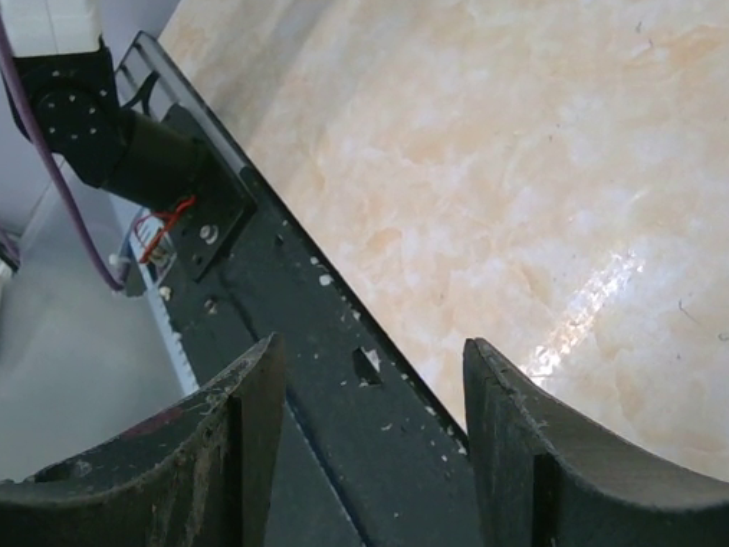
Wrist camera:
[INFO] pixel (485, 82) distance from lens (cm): 31
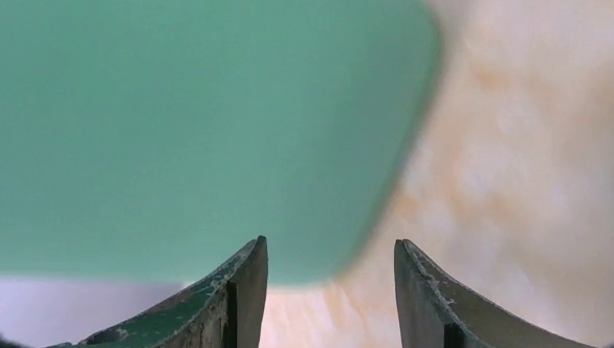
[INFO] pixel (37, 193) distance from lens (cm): 15
